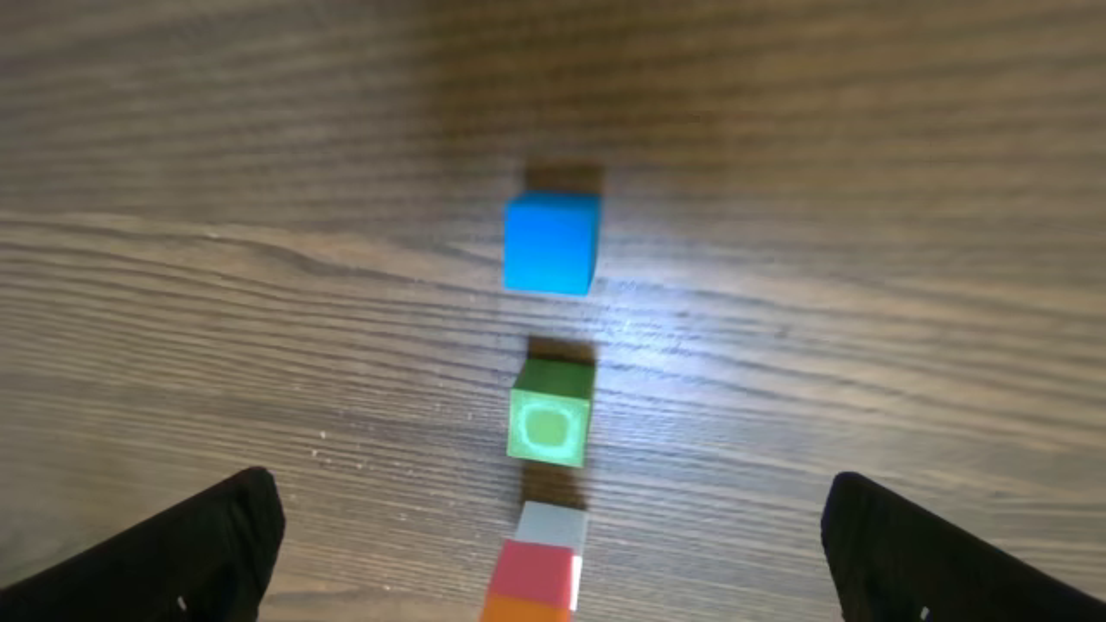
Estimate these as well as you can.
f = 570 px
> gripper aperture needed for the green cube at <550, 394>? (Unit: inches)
1.0 inches.
